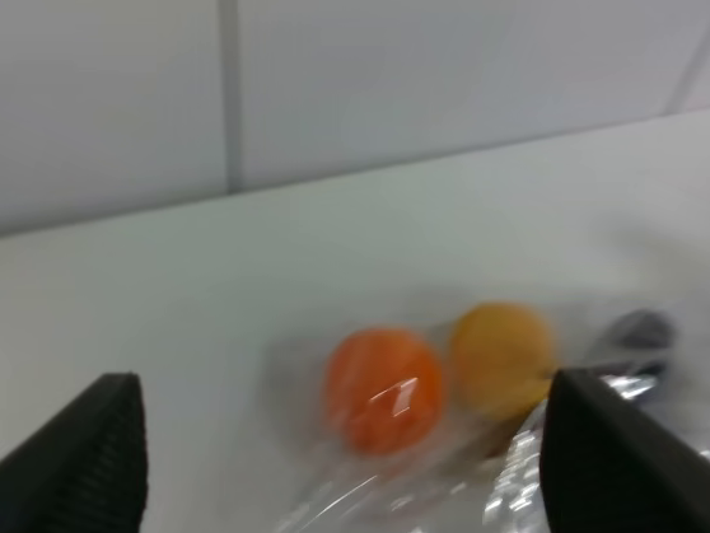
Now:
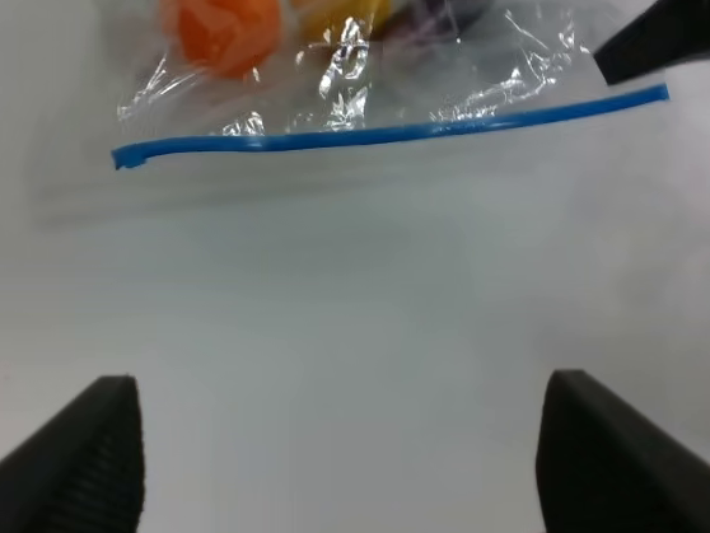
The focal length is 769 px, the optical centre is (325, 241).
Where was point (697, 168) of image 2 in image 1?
out of view
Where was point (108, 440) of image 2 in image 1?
on the gripper
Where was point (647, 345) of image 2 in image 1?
out of view
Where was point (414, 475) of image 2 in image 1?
out of view
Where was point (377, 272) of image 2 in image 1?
out of view
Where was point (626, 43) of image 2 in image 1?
out of view
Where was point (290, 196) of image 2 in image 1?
out of view
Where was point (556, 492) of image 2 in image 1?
on the gripper
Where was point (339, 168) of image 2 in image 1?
out of view
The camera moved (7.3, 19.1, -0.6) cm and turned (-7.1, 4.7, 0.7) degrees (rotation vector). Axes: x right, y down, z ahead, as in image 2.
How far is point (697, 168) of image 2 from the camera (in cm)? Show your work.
In image 1: out of view, so can't triangulate
Depth: about 51.7 cm
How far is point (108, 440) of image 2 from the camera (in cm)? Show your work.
In image 1: it moves with the camera, so can't triangulate
Depth: about 10.4 cm
